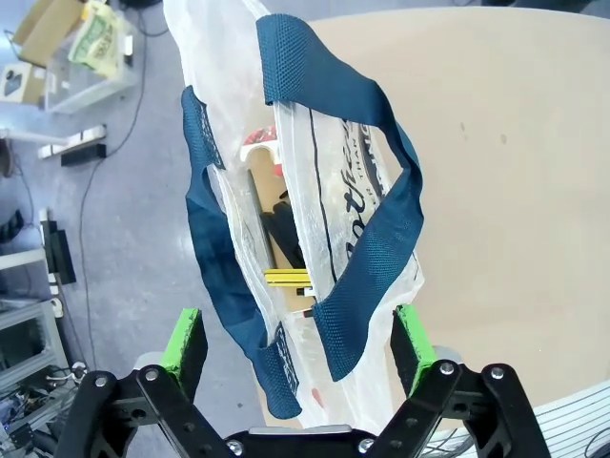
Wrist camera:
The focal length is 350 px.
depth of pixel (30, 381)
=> 1421 millimetres
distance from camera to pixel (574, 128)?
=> 354 millimetres
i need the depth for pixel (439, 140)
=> 391 millimetres
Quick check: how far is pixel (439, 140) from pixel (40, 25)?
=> 1751 millimetres
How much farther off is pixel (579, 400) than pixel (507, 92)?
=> 153 millimetres
